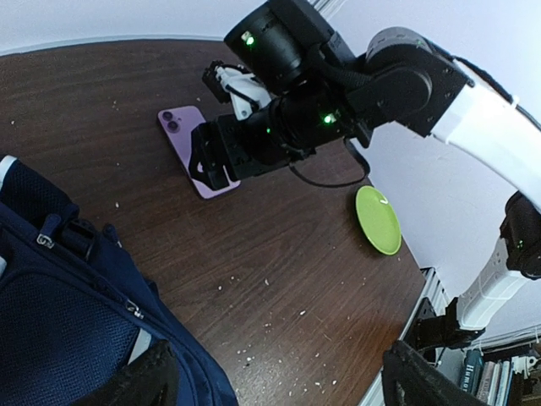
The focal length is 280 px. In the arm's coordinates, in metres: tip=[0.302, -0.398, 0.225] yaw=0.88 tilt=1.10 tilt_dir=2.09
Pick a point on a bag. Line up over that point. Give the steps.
Bag: pixel (81, 315)
Spot straight below the gripper: (157, 357)
Gap right in the picture ≈ -0.075 m
Gap up in the picture ≈ 0.014 m
Picture right, in the arm's axes = (cos(yaw), sin(yaw)) = (cos(0.88), sin(0.88)) = (0.637, 0.771)
Picture up, in the arm's axes = (-sin(yaw), cos(yaw)) = (-0.771, 0.637)
Move = gap right * picture right + gap up * picture up = -0.075 * (0.637, 0.771) + 0.014 * (-0.771, 0.637) = (-0.059, -0.049) m
Goal = tip + move = (0.302, -0.398) + (-0.059, -0.049) = (0.243, -0.447) m
Distance to move = sqrt((-0.059)^2 + (-0.049)^2) = 0.077 m
Lined up already (within 0.02 m)? 0.077 >= 0.02, so no
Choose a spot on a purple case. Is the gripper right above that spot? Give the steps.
Purple case: pixel (187, 117)
Spot straight below the gripper: (157, 357)
Gap right in the picture ≈ -0.028 m, after correcting for the viewing angle (in raw pixels, the point is right of the landing spot)
Gap up in the picture ≈ 0.312 m
Picture right, in the arm's axes = (cos(yaw), sin(yaw)) = (cos(0.88), sin(0.88)) = (0.637, 0.771)
Picture up, in the arm's axes = (-sin(yaw), cos(yaw)) = (-0.771, 0.637)
Move = gap right * picture right + gap up * picture up = -0.028 * (0.637, 0.771) + 0.312 * (-0.771, 0.637) = (-0.258, 0.177) m
Goal = tip + move = (0.302, -0.398) + (-0.258, 0.177) = (0.044, -0.221) m
Distance to move = sqrt((-0.258)^2 + 0.177^2) = 0.313 m
Lined up (within 0.02 m)? 0.313 >= 0.02, so no
